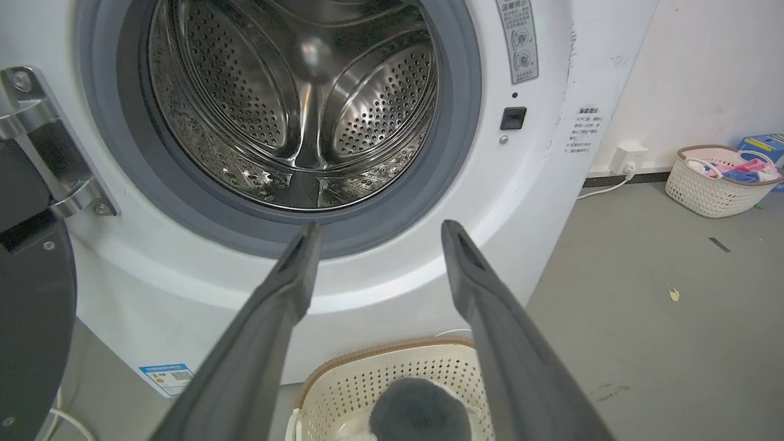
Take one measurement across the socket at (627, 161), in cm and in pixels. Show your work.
Actual size ~ 10.4 cm
Edges: (622, 174), (634, 144)
Apparent size = sqrt((634 - 622)**2 + (174 - 144)**2) = 32 px
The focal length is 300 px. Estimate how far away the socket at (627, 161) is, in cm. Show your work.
Depth = focal length * actual size / apparent size = 300 * 10.4 / 32 = 97.5 cm
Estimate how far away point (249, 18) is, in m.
0.529
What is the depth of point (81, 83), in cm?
22.6
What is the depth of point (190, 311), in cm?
37.1
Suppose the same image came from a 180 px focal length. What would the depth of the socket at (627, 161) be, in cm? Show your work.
Depth = focal length * actual size / apparent size = 180 * 10.4 / 32 = 58.5 cm
